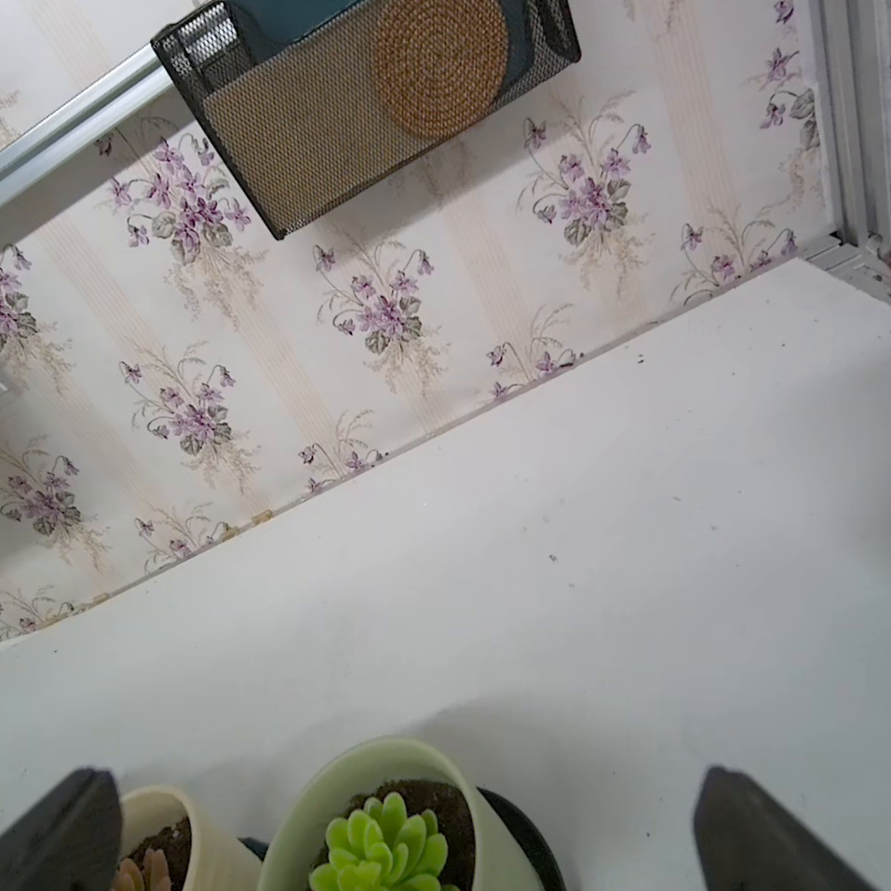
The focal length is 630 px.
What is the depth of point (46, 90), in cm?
53.2
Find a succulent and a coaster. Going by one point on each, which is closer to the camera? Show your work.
Succulent: at (373, 888), depth ~ 23.6 cm
Coaster: at (441, 51), depth ~ 44.1 cm
Compare the depths: 23.6 < 44.1
Closer to the camera: succulent
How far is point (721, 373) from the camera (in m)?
0.50
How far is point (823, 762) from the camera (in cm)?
28.3
